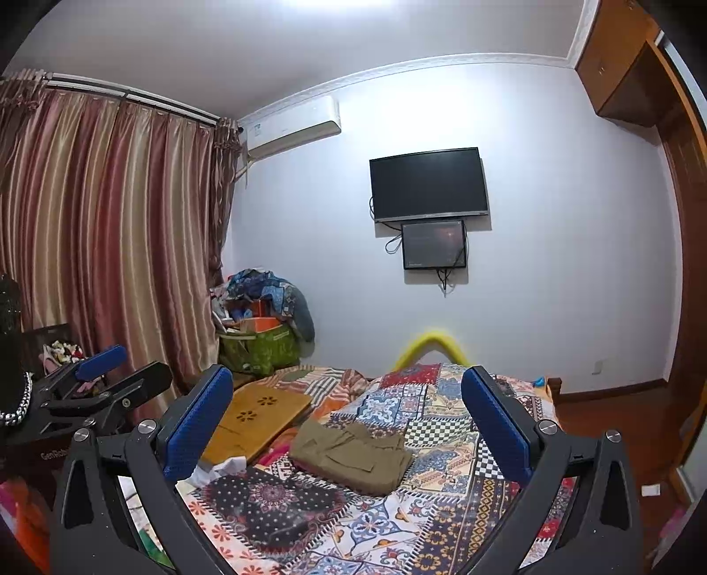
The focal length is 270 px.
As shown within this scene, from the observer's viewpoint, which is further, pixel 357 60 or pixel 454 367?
pixel 357 60

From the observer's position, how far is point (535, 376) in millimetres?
1425

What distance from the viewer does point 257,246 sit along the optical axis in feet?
7.13

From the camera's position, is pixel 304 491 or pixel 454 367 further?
pixel 454 367

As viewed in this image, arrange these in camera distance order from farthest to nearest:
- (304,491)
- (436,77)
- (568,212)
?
(436,77) → (568,212) → (304,491)

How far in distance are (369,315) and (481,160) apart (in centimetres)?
128.0

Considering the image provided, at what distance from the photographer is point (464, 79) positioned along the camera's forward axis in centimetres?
134.6

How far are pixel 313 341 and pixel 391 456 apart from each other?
1.53 meters

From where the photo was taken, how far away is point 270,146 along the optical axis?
1.94 meters

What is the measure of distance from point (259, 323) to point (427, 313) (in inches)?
43.20

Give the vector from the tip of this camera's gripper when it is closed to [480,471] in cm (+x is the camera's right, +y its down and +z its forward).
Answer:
(29.2, 34.9, 32.0)

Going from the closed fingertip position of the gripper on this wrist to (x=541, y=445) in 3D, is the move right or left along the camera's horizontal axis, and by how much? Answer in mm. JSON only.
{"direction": "right", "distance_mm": 68}

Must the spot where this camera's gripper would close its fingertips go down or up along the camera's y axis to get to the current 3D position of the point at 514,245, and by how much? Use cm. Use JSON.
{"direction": "up", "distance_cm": 32.9}

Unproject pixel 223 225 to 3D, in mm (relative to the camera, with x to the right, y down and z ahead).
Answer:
(-1056, -588, 2163)

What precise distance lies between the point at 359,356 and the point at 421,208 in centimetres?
108.1

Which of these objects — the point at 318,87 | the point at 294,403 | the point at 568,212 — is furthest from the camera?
the point at 318,87

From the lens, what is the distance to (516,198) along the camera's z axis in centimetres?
136.5

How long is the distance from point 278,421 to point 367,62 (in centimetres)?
228.5

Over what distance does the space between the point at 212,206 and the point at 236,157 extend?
55.0 cm

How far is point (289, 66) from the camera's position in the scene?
1461mm

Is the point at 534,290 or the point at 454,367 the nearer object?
the point at 454,367

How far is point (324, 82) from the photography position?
1723mm

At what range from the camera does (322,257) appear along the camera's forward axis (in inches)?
76.40

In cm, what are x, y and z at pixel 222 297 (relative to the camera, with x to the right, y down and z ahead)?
(-93.9, 3.3, 194.6)

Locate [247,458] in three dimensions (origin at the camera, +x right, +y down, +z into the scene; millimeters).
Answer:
(-282, 475, 649)

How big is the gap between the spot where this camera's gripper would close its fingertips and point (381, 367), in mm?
1807

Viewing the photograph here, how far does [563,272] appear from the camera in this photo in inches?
50.81
